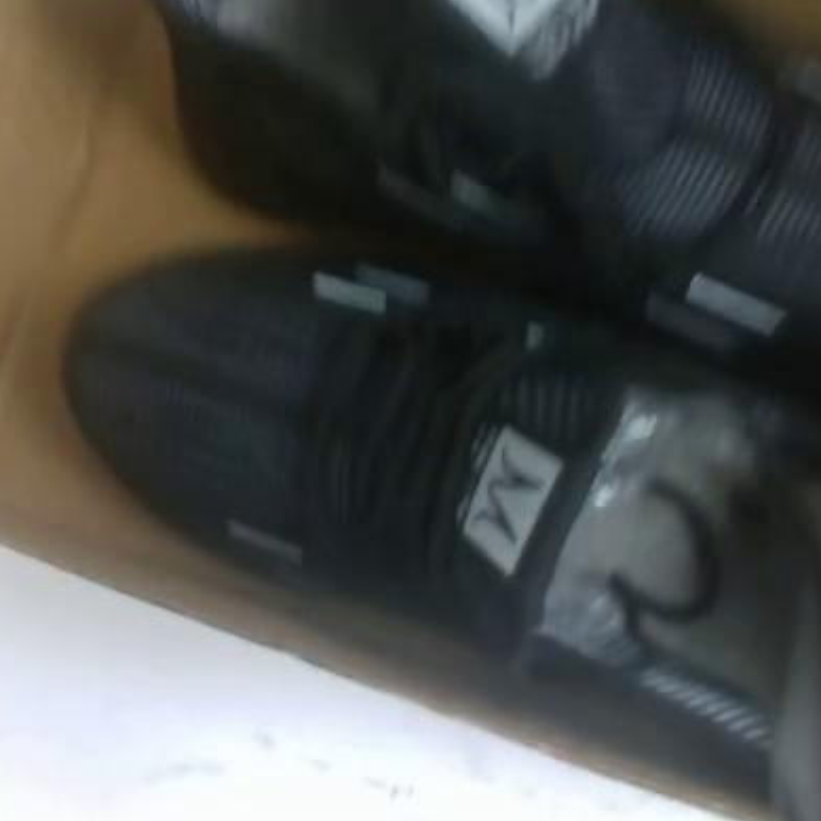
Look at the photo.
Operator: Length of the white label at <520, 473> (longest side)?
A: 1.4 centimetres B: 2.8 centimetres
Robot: B
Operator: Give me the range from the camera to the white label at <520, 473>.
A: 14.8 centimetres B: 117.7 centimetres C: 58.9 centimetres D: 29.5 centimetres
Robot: D
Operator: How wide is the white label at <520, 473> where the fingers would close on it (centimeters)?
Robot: 1.7 centimetres
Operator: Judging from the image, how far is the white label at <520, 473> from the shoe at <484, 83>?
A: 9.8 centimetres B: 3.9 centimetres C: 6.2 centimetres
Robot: A
